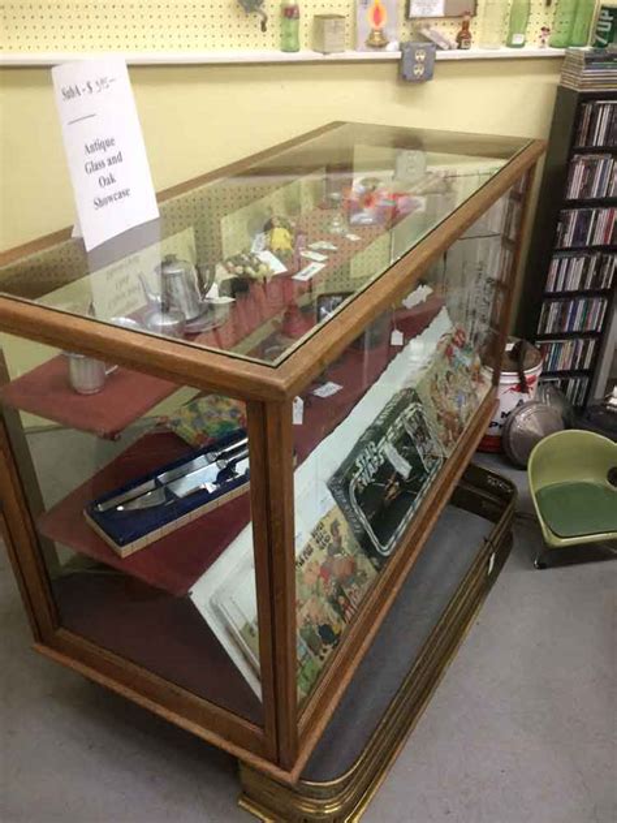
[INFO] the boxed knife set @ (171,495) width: 0.11 meters
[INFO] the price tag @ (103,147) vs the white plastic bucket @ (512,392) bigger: the white plastic bucket
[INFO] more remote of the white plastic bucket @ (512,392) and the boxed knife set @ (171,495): the white plastic bucket
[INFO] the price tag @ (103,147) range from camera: 1.69 meters
